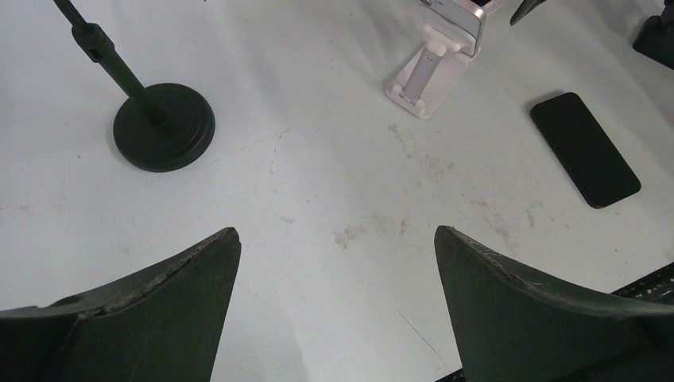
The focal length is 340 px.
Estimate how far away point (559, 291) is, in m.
0.08
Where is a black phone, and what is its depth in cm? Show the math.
Pixel: (602, 175)
Edges: (548, 100), (619, 200)
Size in the image = sqrt((619 - 548)^2 + (200 - 100)^2) = 123 px
Real size ≈ 14.6 cm
Distance = focal length * real size / size in the image = 340 * 14.6 / 123 = 40.4 cm
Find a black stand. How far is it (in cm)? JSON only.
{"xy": [164, 119], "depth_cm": 38.7}
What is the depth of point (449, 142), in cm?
41.8
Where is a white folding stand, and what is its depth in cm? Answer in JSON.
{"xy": [420, 87], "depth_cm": 39.6}
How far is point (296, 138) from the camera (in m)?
0.41
